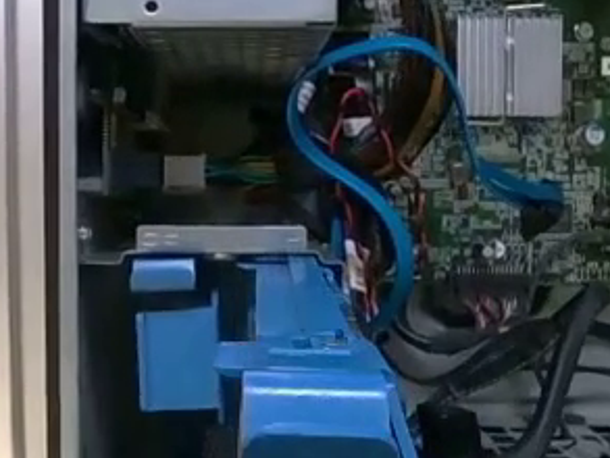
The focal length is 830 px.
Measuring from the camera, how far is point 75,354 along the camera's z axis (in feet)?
0.663

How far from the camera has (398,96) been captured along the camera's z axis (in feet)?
0.977

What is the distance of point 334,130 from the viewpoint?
1.012ft

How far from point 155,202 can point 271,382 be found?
0.484 feet

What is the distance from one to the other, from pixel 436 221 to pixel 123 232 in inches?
6.43

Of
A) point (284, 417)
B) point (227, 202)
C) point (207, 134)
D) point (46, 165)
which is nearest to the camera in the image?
point (284, 417)

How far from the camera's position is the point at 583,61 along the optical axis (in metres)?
0.357

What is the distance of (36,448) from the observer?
14.38 inches

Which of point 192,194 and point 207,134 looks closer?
point 192,194

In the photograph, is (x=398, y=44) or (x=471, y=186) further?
(x=471, y=186)

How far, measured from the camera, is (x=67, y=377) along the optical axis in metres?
0.201

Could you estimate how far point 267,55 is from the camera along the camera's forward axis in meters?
0.249

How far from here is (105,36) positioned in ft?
0.698

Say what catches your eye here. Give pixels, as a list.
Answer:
- blue cable [300, 117]

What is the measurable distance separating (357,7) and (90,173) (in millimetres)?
162

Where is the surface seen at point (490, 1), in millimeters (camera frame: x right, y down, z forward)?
(77, -96, 350)

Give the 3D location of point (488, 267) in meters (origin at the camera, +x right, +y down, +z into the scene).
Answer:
(0.077, 0.016, 0.357)

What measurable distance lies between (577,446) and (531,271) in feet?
0.238
